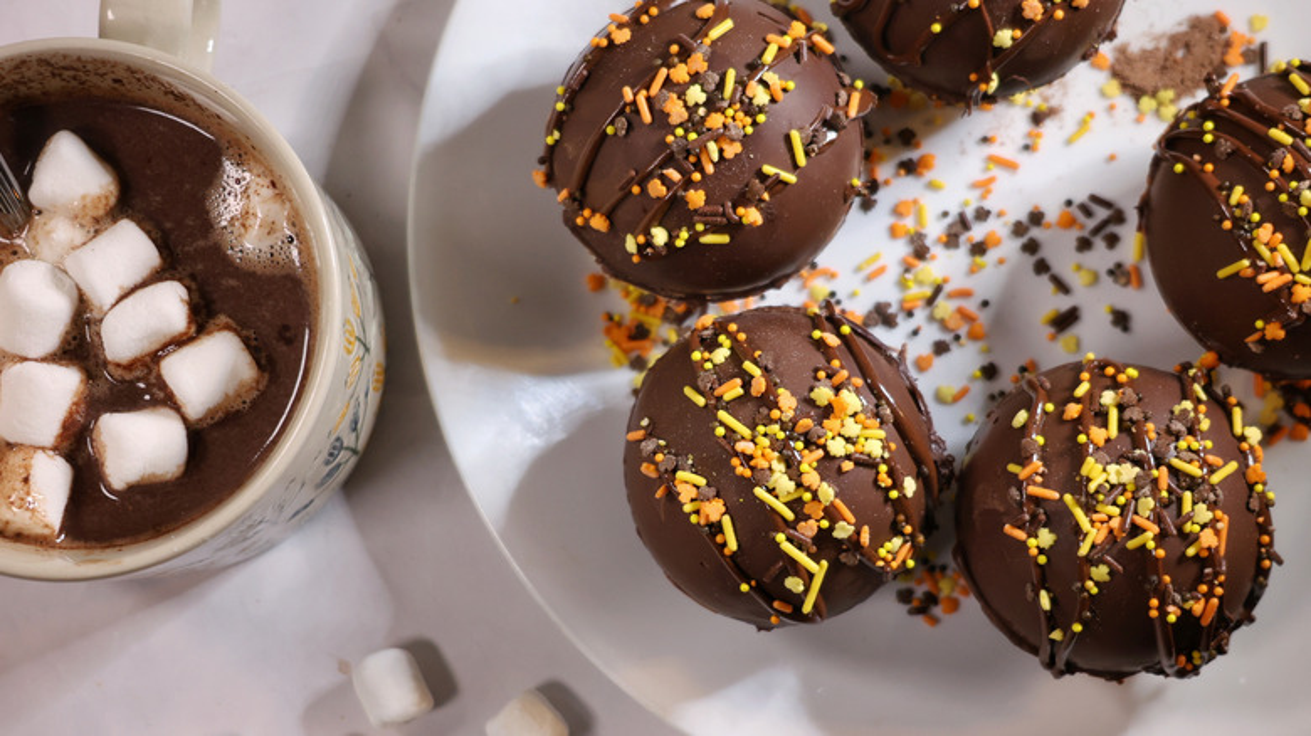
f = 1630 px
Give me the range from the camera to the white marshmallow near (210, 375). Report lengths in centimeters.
28.6
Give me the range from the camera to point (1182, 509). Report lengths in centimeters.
28.8
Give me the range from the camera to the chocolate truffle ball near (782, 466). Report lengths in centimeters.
28.9
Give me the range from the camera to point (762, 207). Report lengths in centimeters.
29.5
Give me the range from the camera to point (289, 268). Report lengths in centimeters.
29.0
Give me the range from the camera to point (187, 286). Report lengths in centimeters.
29.2
